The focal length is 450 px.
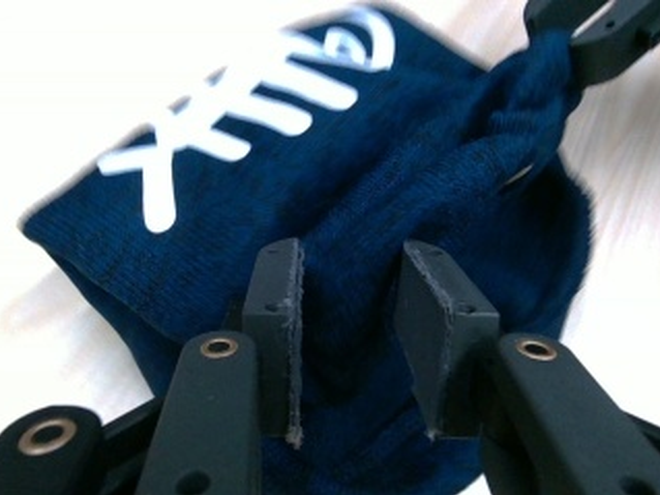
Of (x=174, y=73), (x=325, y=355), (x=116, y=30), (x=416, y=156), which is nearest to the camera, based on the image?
(x=325, y=355)

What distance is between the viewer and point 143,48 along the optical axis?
273 millimetres

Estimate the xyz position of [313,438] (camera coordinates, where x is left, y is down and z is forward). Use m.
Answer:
(0.005, 0.053, 0.125)

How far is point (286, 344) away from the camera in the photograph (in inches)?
2.91

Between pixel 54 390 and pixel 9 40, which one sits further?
pixel 9 40

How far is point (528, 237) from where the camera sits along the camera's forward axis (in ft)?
0.55

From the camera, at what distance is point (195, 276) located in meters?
0.11

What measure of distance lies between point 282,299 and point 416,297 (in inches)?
1.14

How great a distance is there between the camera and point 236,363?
0.214ft

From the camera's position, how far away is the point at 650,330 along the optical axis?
185 mm

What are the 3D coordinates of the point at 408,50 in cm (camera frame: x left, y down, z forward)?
(-3.6, -9.1, 21.0)

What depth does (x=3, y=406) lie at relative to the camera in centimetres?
15.0

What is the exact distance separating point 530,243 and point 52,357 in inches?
7.15

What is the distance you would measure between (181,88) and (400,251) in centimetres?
20.0

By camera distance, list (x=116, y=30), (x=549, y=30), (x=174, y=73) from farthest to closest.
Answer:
(x=116, y=30) > (x=174, y=73) > (x=549, y=30)

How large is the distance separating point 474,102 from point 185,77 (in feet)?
0.58

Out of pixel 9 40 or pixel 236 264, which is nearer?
pixel 236 264

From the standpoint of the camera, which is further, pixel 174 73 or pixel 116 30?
pixel 116 30

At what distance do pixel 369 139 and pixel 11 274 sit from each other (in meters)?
0.15

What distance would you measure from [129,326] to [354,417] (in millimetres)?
72

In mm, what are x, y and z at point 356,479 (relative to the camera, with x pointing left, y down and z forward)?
(-8, 70, 136)

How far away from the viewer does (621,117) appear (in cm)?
26.1

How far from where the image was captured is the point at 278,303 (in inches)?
3.02
